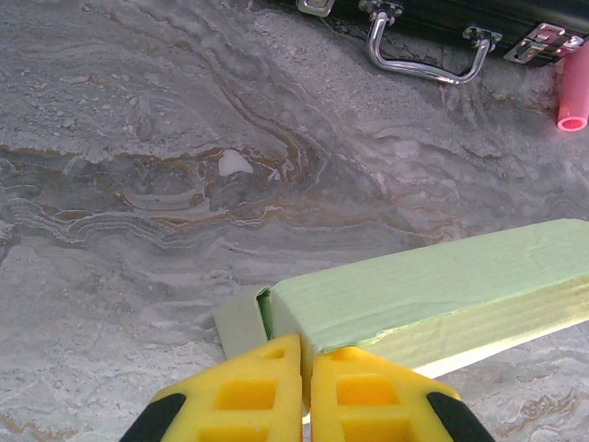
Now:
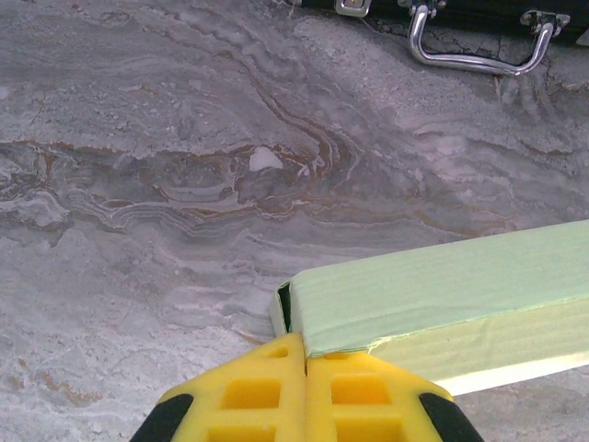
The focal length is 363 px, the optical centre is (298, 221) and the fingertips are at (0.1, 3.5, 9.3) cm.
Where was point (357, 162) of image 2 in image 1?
[325, 166]
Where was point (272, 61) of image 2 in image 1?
[234, 56]
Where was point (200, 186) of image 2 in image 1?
[167, 193]
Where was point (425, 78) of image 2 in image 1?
[382, 83]
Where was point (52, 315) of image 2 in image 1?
[6, 348]
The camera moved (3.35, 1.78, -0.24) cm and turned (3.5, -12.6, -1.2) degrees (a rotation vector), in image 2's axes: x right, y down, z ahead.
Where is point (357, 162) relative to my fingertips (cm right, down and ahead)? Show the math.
Same point in image 1: (325, 166)
Lens distortion: small
Without the rotation = (325, 166) rotated by (-3.5, 12.6, 1.2) degrees = (408, 188)
Parallax in x = 408 − 357 = 51 px
Pixels from centre = 408 − 298 = 110 px
Depth = (focal length × move right − pixels from centre × move ahead) / parallax = (363 × 3.35 − 110 × (-0.24)) / 51 = (1216.05 − (-26.4)) / 51 = 1242.45 / 51 = 24.4 cm
Right of the camera = (x − centre x) × depth / focal length = (357 − 298) × 24.4 / 363 = 4.0 cm
Down from the camera = (y − centre y) × depth / focal length = (162 − 221) × 24.4 / 363 = -4.0 cm
From the fingertips = (right, down, depth) − fingertips = (4.0, -4.0, 24.4) − (0.1, 3.5, 9.3) = (3.9, -7.5, 15.1) cm
Between the fingers? no
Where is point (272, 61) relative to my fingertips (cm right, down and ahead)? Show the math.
Same point in image 1: (234, 56)
Lens distortion: small
Without the rotation = (234, 56) rotated by (-3.5, 12.6, 1.2) degrees = (318, 84)
Parallax in x = 318 − 272 = 46 px
Pixels from centre = 318 − 298 = 20 px
Depth = (focal length × move right − pixels from centre × move ahead) / parallax = (363 × 3.35 − 20 × (-0.24)) / 46 = (1216.05 − (-4.8)) / 46 = 1220.85 / 46 = 26.5 cm
Right of the camera = (x − centre x) × depth / focal length = (272 − 298) × 26.5 / 363 = -1.9 cm
Down from the camera = (y − centre y) × depth / focal length = (61 − 221) × 26.5 / 363 = -11.7 cm
From the fingertips = (right, down, depth) − fingertips = (-1.9, -11.7, 26.5) − (0.1, 3.5, 9.3) = (-2.0, -15.2, 17.2) cm
Between the fingers? no
